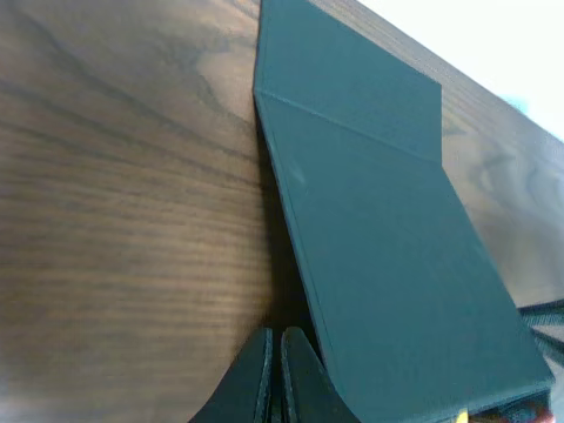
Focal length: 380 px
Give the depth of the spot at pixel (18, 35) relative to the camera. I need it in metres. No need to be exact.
0.15 metres

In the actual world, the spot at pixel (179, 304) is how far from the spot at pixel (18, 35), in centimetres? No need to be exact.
13 centimetres

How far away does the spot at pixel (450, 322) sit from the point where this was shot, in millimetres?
208 millimetres

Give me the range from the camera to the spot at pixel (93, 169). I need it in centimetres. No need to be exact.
17 centimetres

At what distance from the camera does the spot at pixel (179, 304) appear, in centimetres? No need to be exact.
18 centimetres

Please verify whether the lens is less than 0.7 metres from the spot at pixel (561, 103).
Yes

